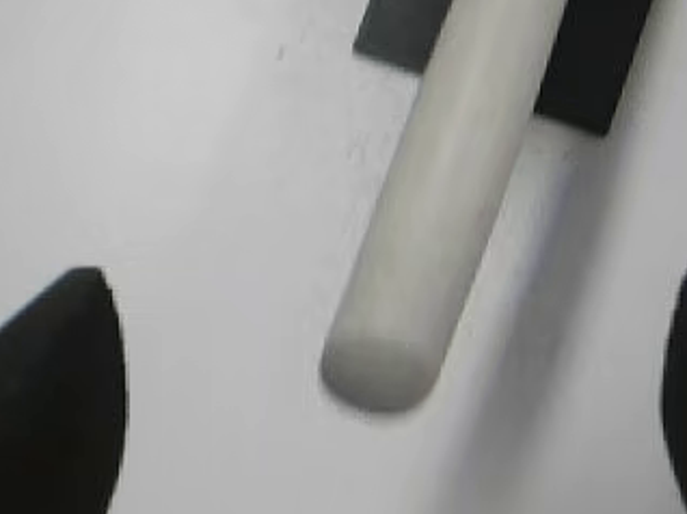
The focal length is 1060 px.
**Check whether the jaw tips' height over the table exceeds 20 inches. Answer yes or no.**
no

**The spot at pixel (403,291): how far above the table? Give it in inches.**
It's 5.9 inches up.

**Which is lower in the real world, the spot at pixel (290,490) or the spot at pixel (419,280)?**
The spot at pixel (290,490) is lower.

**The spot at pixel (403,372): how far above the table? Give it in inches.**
It's 5.7 inches up.

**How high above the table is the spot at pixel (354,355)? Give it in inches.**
It's 5.6 inches up.

